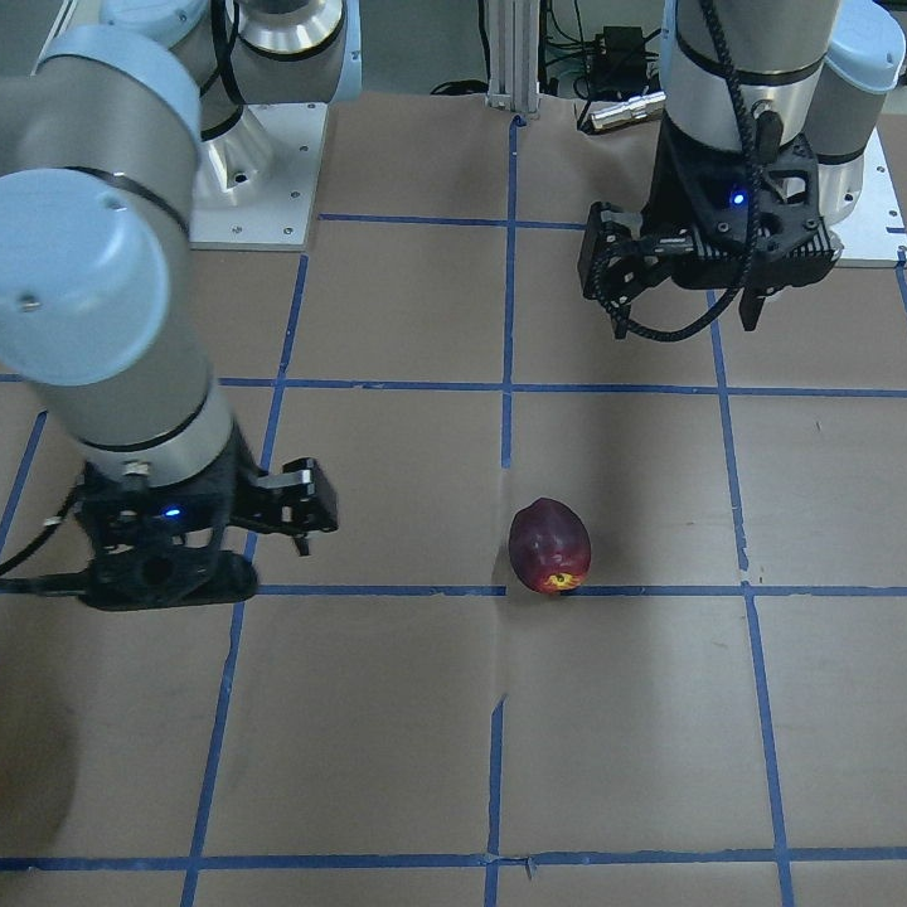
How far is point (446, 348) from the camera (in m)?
0.99
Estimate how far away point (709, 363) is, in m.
1.00
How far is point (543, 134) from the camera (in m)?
1.17
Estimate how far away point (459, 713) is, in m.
0.79
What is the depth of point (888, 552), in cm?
89.5
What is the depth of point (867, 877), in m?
0.74
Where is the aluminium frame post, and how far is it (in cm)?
(514, 25), 109.0 cm
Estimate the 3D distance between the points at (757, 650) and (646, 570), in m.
0.13
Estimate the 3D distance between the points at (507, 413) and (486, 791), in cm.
38.9
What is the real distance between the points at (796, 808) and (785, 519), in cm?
28.0
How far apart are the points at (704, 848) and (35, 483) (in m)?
0.74
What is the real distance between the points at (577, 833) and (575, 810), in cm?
1.9
